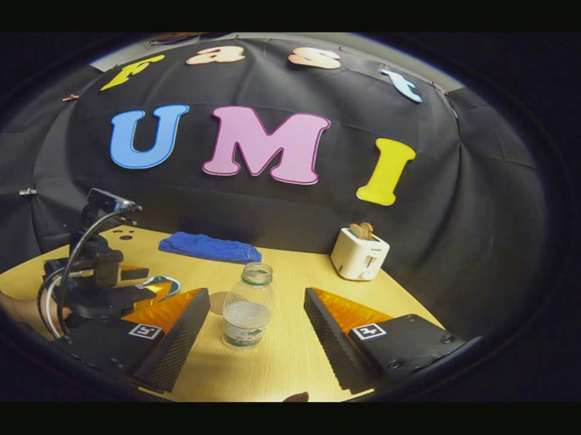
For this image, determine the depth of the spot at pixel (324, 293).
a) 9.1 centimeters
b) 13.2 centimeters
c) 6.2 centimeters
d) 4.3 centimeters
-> b) 13.2 centimeters
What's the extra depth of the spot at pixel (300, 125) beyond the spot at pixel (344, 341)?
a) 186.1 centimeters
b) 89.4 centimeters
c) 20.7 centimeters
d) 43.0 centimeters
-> d) 43.0 centimeters
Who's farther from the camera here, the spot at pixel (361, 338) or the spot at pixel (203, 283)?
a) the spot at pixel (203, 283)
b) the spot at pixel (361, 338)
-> a) the spot at pixel (203, 283)
